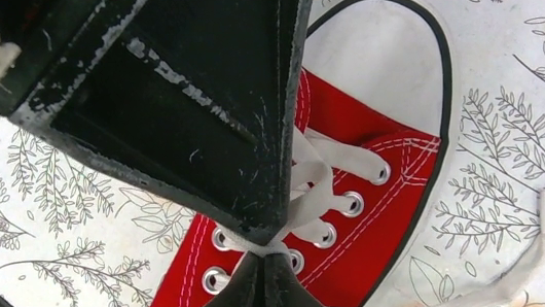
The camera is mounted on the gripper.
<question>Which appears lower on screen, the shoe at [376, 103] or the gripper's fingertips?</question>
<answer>the gripper's fingertips</answer>
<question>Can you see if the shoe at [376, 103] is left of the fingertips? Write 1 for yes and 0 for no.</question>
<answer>0</answer>
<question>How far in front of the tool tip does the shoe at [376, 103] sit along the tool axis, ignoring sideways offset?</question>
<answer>around 5.5 centimeters</answer>
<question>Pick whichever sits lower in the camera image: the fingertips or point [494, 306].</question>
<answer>point [494, 306]</answer>
